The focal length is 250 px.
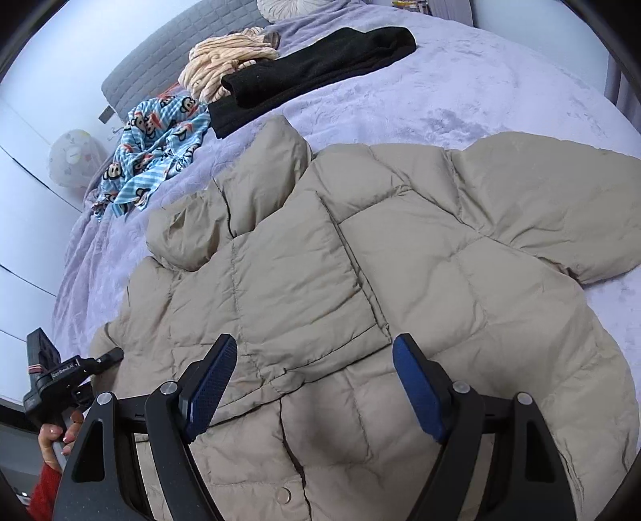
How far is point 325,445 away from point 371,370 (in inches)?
2.49

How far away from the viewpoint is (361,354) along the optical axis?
0.158 meters

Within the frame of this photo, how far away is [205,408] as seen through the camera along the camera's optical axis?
0.073 m

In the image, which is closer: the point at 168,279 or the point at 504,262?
the point at 504,262

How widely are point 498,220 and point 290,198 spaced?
18.2 cm

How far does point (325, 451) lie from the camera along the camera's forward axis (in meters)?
0.139

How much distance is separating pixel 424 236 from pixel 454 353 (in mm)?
86

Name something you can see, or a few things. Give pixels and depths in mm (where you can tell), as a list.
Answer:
- cream striped garment (228, 60)
- beige puffer jacket (401, 281): 166 mm
- blue monkey-print garment (160, 136): 534 mm
- snap button (285, 496)
- black garment (313, 68): 387 mm

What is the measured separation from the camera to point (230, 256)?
21.3 centimetres

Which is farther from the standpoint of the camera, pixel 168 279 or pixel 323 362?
pixel 168 279

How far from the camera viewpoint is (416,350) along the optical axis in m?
0.093

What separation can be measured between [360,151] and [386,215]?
8.2 cm

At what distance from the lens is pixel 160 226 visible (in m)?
0.263

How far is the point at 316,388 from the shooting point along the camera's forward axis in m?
0.164

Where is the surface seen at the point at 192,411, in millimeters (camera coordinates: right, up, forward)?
(-39, -44, 63)

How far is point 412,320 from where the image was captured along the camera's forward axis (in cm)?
15.3

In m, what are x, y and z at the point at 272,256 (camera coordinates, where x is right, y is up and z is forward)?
(-0.032, 0.014, 0.191)

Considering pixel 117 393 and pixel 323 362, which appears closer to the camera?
pixel 323 362
